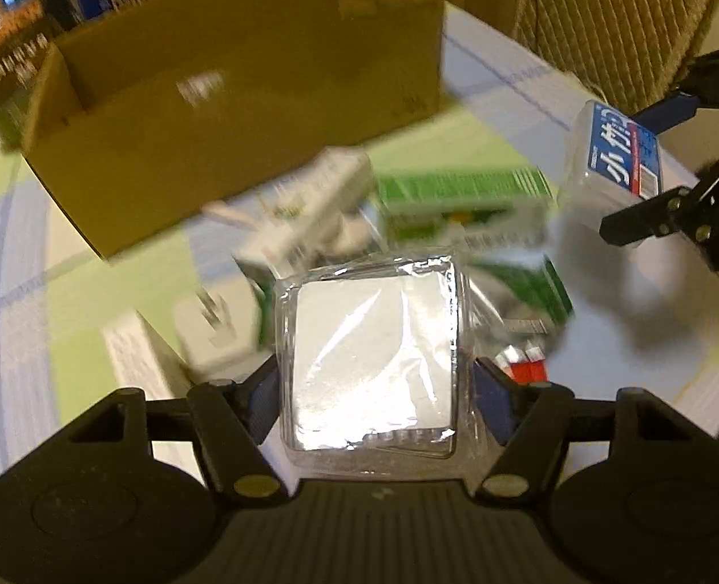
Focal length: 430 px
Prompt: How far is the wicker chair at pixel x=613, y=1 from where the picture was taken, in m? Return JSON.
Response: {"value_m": 0.586}

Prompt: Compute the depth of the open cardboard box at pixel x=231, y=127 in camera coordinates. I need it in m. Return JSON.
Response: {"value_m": 0.280}

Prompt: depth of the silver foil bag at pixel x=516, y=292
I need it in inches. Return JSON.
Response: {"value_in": 9.5}

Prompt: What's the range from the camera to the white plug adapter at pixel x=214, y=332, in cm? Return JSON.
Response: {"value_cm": 25.0}

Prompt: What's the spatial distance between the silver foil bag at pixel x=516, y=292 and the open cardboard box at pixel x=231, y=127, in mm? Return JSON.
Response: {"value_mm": 224}

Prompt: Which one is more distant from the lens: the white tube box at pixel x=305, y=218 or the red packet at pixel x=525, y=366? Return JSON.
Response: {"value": "white tube box"}

